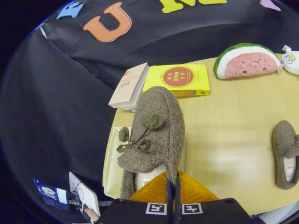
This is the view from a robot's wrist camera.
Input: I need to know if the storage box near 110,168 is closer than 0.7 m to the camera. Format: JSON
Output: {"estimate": true}
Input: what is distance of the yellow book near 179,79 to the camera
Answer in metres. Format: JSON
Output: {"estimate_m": 0.466}
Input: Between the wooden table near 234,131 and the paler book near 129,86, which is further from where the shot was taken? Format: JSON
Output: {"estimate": "paler book"}
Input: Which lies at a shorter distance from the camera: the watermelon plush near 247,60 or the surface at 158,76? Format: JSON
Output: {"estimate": "watermelon plush near 247,60"}
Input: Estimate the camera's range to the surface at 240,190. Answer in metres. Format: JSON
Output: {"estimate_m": 0.194}
